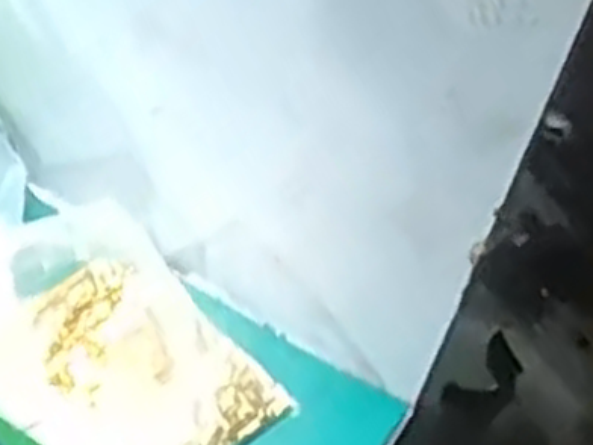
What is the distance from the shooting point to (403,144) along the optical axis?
40.5 cm

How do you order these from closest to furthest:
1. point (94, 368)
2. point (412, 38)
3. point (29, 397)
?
1. point (412, 38)
2. point (29, 397)
3. point (94, 368)

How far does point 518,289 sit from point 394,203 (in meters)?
0.73

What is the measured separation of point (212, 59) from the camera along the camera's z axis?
43.1 centimetres

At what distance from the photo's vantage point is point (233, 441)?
0.49 meters

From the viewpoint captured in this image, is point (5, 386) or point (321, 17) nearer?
point (321, 17)

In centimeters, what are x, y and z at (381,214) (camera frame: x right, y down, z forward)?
(3.2, -0.3, 44.1)

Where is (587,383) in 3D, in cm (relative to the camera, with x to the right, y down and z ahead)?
(29.0, 16.1, 117.9)

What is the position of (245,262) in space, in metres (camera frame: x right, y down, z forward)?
(-0.023, 0.018, 0.511)

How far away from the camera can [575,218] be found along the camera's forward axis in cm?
120.3

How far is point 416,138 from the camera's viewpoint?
15.73 inches

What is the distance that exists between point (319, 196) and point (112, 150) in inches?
4.22

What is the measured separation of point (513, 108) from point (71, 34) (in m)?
0.19

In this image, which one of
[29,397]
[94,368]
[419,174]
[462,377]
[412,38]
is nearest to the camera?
[412,38]

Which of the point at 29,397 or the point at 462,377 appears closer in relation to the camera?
the point at 29,397

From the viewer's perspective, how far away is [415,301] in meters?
0.47

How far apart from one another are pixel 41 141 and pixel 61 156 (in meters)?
0.01

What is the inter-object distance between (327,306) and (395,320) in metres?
0.03

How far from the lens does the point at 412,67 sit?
37.6 centimetres

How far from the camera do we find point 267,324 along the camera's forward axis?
0.54 meters

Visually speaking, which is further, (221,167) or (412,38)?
(221,167)

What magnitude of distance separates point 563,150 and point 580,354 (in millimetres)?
208

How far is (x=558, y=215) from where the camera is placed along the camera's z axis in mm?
1204
